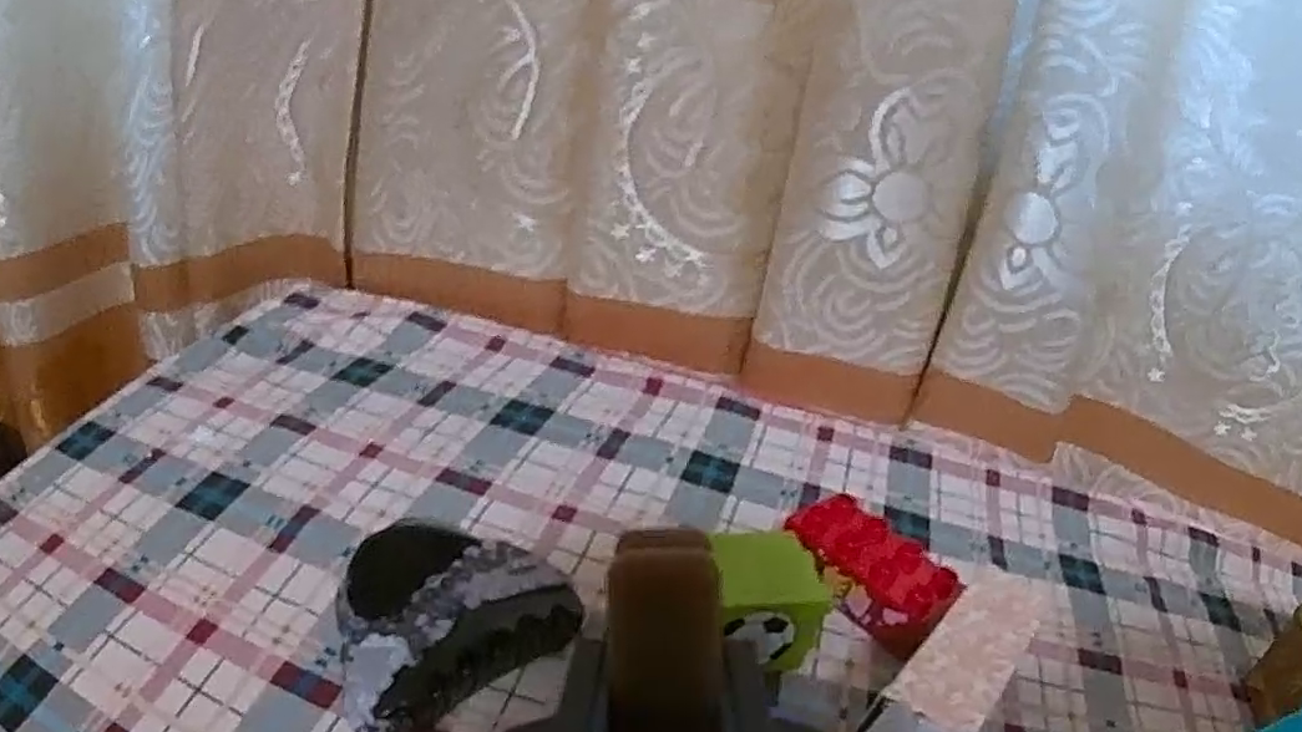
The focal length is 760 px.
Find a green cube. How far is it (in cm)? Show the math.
Location: (771, 590)
Edges: (766, 532), (785, 670)
Apparent size = √((785 - 766)² + (670 - 532)²) = 139 px
Actual size ≈ 4.3 cm
Distance = focal length × actual size / apparent size = 760 × 4.3 / 139 = 23.5 cm
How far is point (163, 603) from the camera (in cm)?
20.3
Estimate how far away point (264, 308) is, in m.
0.377
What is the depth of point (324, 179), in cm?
37.0
